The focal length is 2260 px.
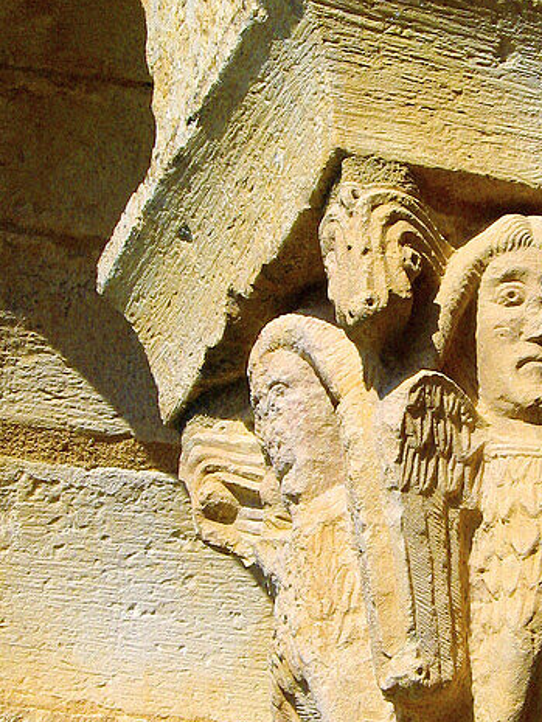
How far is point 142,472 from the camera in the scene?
12.4 feet

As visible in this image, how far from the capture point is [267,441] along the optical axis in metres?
2.50

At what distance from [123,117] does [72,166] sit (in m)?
0.12

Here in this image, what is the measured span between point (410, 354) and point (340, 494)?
17 centimetres

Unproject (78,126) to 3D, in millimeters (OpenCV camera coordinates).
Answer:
(-309, -376, 3687)

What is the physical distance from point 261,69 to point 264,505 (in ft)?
1.69

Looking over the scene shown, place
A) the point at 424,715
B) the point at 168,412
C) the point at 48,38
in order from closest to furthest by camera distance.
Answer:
1. the point at 424,715
2. the point at 168,412
3. the point at 48,38

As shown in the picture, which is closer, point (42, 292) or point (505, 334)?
point (505, 334)

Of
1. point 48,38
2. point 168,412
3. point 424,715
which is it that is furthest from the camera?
point 48,38

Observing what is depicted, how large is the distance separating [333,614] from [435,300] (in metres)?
0.35

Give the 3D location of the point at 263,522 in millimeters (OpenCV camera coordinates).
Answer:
(-9, 190, 2662)

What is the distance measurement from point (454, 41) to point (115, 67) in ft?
4.27

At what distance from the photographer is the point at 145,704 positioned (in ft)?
12.0

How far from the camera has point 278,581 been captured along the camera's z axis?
2543 millimetres

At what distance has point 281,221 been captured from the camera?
8.26 ft

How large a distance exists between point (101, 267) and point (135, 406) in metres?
0.94

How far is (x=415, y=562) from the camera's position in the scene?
227 centimetres

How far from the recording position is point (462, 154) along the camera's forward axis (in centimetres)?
245

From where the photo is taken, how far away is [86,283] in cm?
377

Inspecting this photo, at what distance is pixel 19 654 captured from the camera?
3.58 meters

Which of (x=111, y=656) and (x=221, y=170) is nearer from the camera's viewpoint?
(x=221, y=170)

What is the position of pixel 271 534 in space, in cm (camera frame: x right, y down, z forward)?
(0, 20, 263)
